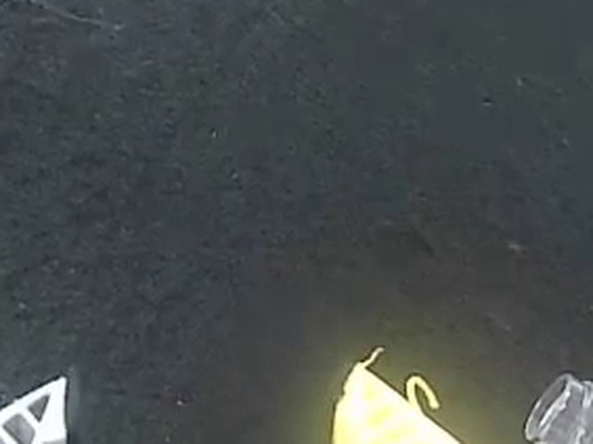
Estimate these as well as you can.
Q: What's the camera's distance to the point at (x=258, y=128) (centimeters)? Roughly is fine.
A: around 28 centimeters
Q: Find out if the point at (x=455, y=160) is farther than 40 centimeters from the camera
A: no
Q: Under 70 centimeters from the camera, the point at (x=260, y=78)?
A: yes
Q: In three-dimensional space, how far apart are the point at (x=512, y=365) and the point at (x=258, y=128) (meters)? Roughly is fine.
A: around 0.10 meters
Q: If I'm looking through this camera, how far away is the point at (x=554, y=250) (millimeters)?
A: around 288 millimeters
